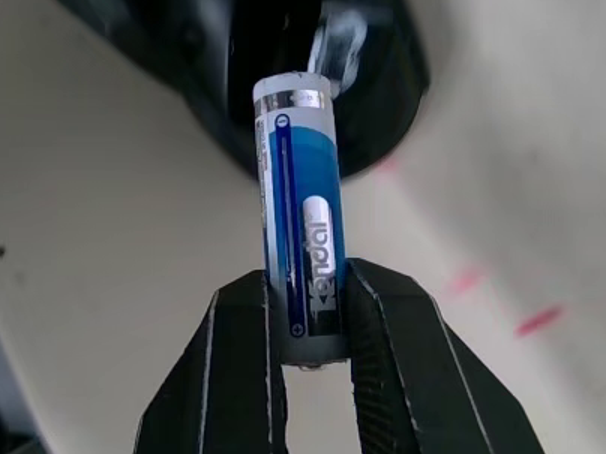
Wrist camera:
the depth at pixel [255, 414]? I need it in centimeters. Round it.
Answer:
6 cm.
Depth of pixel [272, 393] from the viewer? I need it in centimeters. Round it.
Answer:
7 cm.
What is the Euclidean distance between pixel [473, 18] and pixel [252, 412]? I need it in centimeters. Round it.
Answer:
13 cm.
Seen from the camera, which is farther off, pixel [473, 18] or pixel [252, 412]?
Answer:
Pixel [473, 18].
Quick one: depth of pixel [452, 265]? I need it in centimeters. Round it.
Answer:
15 cm.
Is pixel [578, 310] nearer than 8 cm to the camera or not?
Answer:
No.
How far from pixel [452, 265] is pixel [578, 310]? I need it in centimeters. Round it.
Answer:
3 cm.
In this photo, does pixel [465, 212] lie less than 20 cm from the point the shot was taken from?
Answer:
Yes.
